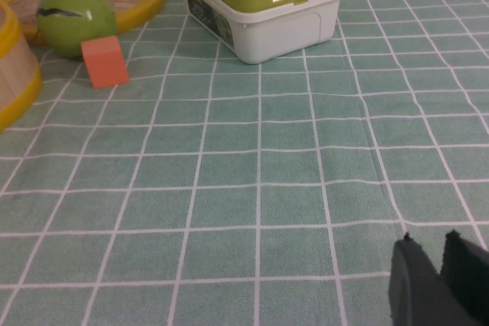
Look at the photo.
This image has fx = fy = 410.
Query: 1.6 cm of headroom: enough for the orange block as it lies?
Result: no
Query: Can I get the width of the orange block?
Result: roughly 3.6 cm
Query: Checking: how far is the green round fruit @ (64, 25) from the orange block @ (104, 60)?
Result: roughly 6.2 cm
